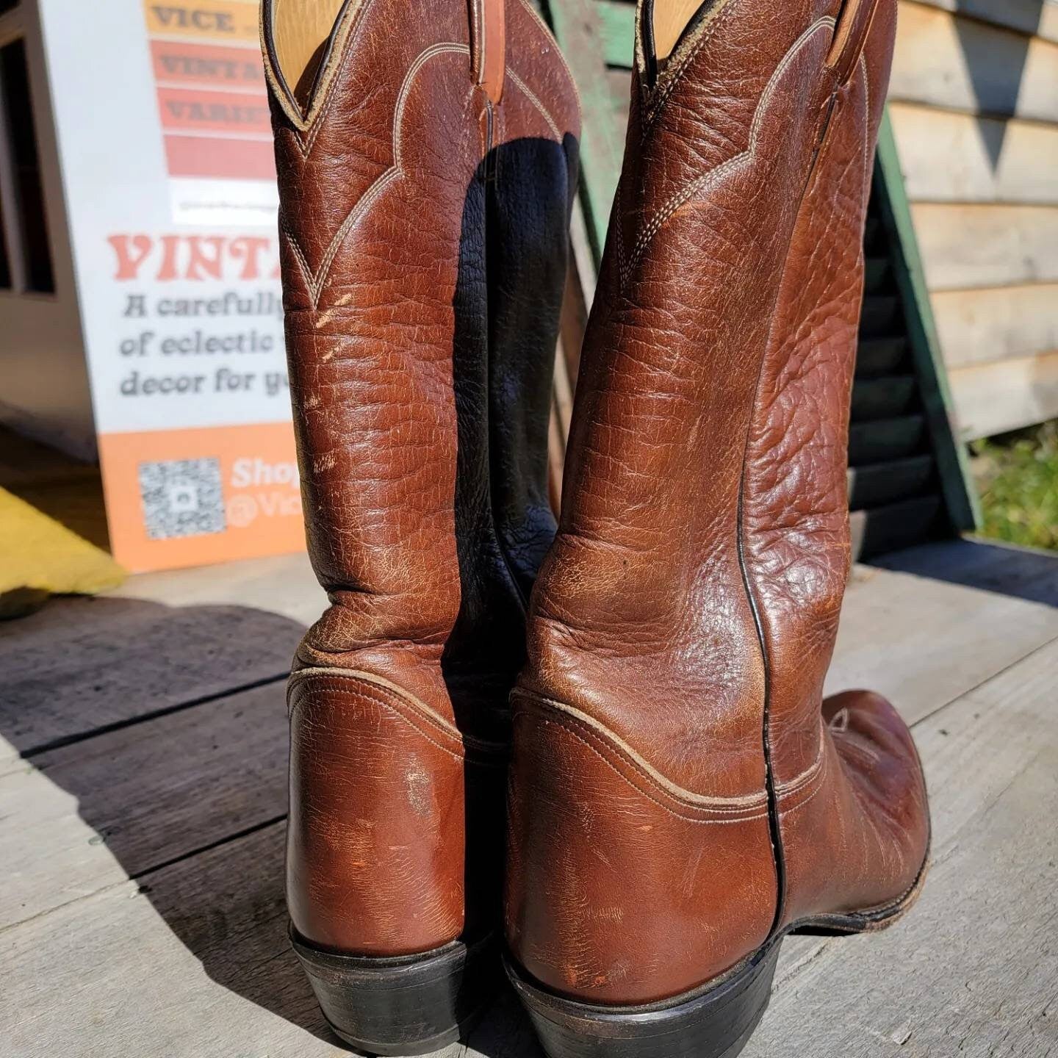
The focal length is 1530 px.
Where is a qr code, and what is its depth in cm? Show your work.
Location: (182, 497)
Endpoints: (139, 494), (223, 500)
Apparent span = sqrt((223 - 139)^2 + (500 - 494)^2) = 84 px
Real span: about 6.0 cm
Depth = focal length * real span / apparent span = 1530 * 6.0 / 84 = 109.3 cm
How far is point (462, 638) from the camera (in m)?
0.561
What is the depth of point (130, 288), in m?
1.064
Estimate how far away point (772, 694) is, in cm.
52.4
